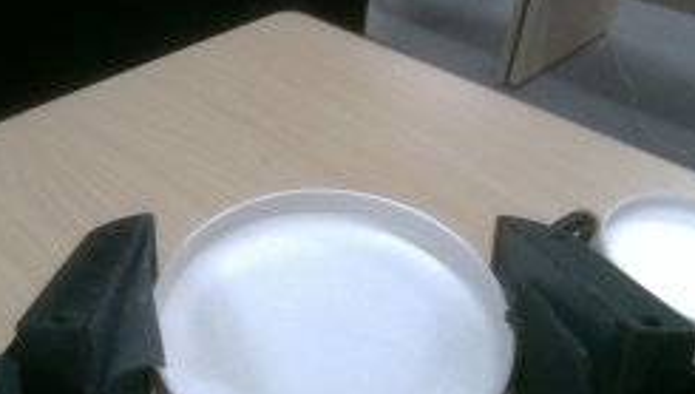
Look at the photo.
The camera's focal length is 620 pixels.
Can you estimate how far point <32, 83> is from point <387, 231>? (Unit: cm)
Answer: roughly 103 centimeters
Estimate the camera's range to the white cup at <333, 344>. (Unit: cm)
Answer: roughly 9 centimeters
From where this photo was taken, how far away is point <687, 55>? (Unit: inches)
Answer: roughly 80 inches
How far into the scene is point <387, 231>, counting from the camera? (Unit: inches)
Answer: roughly 4 inches
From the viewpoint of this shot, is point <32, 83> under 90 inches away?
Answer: yes
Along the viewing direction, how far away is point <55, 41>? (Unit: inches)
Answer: roughly 38 inches
